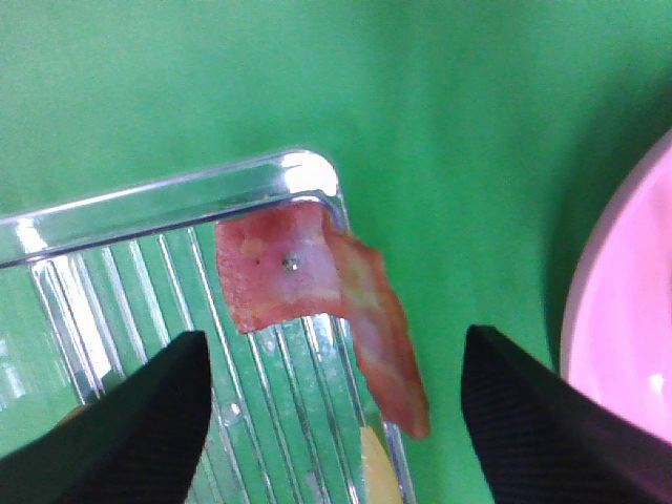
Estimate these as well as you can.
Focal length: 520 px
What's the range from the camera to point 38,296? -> Roughly 20.3 cm.
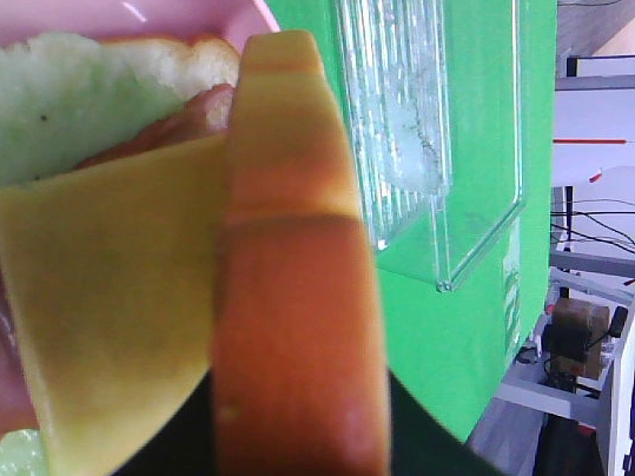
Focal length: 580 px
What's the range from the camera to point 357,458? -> Roughly 6.1 cm.
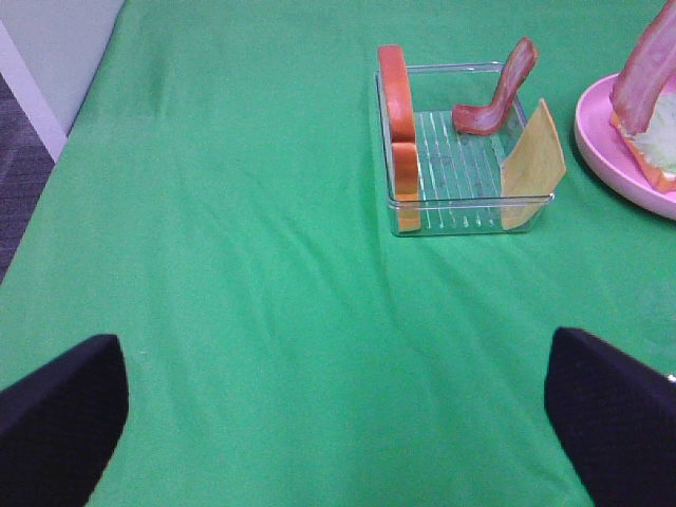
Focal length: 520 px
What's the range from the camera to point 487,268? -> Roughly 43.2 cm.
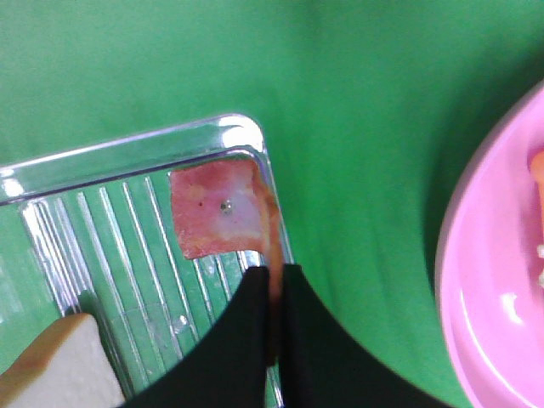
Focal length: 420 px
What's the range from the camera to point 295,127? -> Roughly 19.0 cm.
